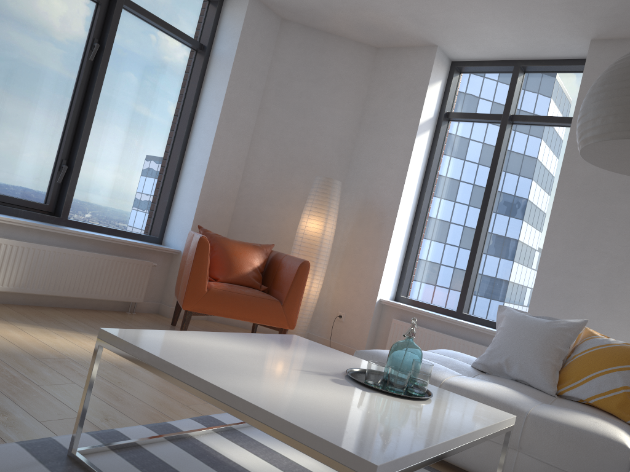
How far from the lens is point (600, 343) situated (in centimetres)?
291

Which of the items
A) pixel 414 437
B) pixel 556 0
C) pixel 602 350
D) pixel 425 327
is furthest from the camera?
pixel 425 327

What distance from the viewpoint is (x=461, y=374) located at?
290 centimetres

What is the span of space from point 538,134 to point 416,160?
1.09 m

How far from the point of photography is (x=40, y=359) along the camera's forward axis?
2.79 m

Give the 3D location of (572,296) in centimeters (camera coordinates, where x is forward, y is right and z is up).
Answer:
(404, 191, -45)

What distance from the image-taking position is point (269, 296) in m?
4.12

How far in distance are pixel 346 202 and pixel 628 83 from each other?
3.62 meters

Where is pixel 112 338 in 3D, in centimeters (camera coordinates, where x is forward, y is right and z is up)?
(177, -66, -34)

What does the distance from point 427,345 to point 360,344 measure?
0.64m

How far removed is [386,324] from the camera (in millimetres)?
5032

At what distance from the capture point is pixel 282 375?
1.78 meters

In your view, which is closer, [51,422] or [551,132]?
[51,422]

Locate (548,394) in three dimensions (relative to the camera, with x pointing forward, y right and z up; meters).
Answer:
(2.87, 1.23, -0.84)

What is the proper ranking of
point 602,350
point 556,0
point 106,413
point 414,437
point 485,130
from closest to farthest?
point 414,437
point 106,413
point 602,350
point 556,0
point 485,130

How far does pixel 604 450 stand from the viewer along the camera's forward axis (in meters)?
2.20

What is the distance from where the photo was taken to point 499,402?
2.48 metres

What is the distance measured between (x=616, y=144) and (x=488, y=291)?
3165 mm

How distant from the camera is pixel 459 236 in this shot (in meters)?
5.11

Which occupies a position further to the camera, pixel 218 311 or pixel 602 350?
pixel 218 311

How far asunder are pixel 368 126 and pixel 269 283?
1.92 m

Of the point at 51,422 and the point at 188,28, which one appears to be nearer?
the point at 51,422

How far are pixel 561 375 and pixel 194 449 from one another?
1.97 meters
